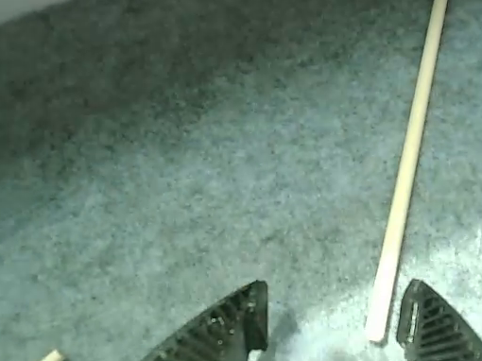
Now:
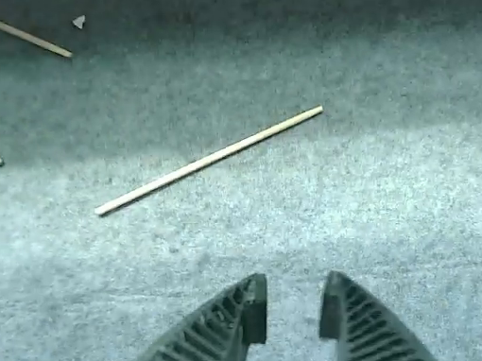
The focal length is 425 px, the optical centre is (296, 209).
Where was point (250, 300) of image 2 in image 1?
on the gripper
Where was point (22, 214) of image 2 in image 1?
out of view
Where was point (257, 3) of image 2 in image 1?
out of view
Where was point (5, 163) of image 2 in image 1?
out of view
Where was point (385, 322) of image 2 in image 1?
on the gripper
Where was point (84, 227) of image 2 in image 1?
out of view
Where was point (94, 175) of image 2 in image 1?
out of view
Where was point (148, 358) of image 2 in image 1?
on the gripper
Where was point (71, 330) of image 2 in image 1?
out of view
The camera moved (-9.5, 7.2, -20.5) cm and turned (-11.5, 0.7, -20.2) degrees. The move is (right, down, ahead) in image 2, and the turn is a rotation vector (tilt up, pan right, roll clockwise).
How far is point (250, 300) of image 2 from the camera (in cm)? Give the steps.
Same point in image 1: it moves with the camera, so can't triangulate
Depth by eye ≈ 11.8 cm
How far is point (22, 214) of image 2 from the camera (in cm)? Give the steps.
Same point in image 1: out of view, so can't triangulate
Depth by eye ≈ 32.2 cm
